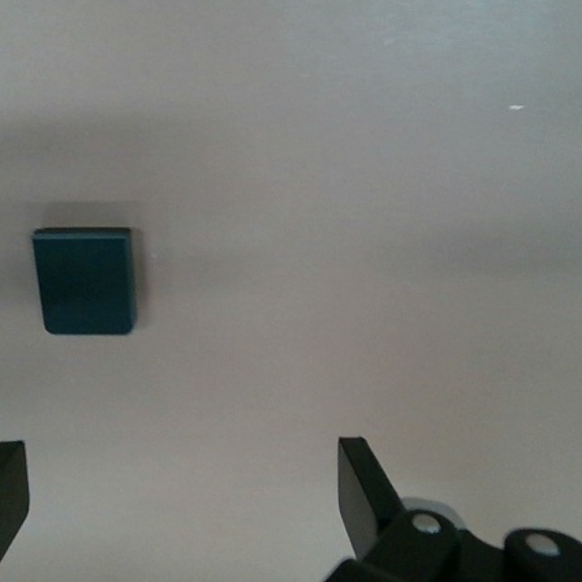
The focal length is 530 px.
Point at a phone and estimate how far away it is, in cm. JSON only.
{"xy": [88, 282], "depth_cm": 39.3}
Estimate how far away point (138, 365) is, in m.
0.436
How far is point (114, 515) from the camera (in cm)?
49.3
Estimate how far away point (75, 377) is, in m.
0.443
